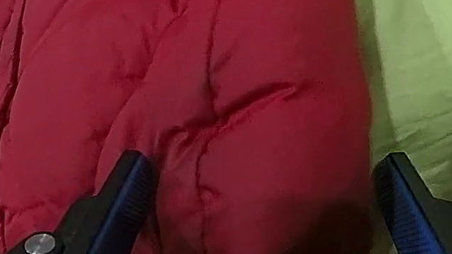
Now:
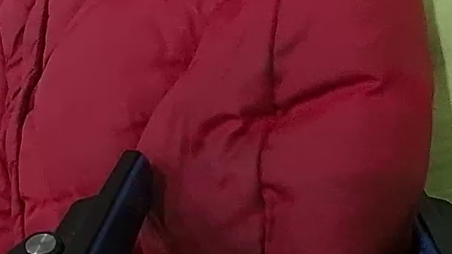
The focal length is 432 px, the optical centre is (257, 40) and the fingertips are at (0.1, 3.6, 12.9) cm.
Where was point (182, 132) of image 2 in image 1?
[146, 141]
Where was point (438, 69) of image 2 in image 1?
[375, 75]
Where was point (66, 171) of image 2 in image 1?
[39, 181]
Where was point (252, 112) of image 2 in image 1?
[196, 122]
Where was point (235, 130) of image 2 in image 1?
[184, 138]
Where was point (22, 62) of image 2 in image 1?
out of view
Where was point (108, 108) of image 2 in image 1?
[75, 120]
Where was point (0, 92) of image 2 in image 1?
out of view
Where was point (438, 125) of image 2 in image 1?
[375, 127]
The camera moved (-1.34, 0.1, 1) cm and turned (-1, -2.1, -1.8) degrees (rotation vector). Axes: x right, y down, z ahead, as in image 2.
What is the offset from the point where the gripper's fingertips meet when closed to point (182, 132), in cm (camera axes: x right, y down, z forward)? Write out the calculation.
Same point in image 1: (146, 141)
Lens distortion: too large to triangulate
Depth by eye ≈ 11.7 cm
Right of the camera = (x - centre x) * depth / focal length = (182 - 257) * 11.7 / 432 = -2.0 cm
Down from the camera = (y - centre y) * depth / focal length = (132 - 40) * 11.7 / 432 = 2.5 cm
Offset = (right, down, depth) - fingertips = (-2.0, 2.5, 11.7) - (0.1, 3.6, 12.9) = (-2.1, -1.1, -1.2) cm
Between the fingers? maybe
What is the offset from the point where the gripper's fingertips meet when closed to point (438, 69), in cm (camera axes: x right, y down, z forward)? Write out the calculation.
Same point in image 1: (375, 75)
Lens distortion: too large to triangulate
Depth by eye ≈ 12.7 cm
Right of the camera ≈ 5.7 cm
Down from the camera ≈ 0.9 cm
Offset = (right, down, depth) - fingertips = (5.7, 0.9, 12.7) - (0.1, 3.6, 12.9) = (5.6, -2.7, -0.2) cm
Between the fingers? no
